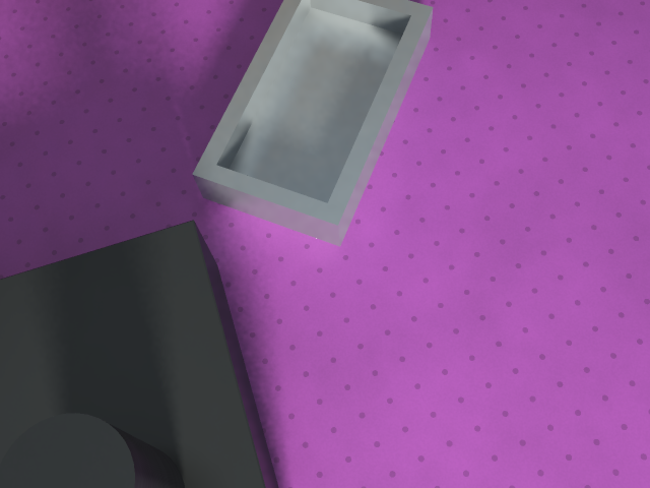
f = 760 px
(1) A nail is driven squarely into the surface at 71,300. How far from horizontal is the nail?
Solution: ~90°
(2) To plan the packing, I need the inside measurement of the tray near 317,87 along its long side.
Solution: ~9 centimeters
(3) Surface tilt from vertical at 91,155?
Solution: ~90°
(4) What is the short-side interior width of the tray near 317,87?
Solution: ~5 centimeters
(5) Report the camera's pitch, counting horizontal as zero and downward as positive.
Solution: ~67°
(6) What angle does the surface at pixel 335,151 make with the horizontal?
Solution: ~0°
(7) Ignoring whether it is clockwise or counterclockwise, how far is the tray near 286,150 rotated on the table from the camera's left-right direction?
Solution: ~68°
